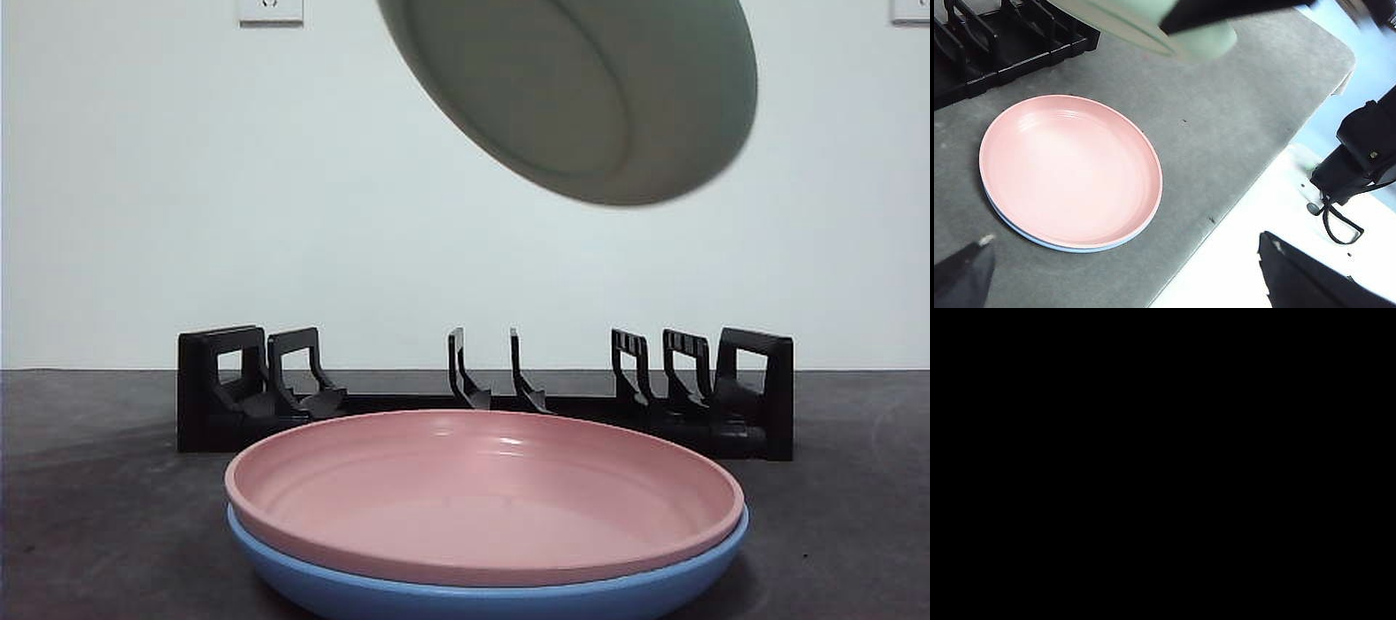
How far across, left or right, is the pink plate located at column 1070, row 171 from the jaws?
Left 67 mm.

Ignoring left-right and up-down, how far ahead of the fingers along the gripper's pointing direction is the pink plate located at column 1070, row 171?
322 mm.

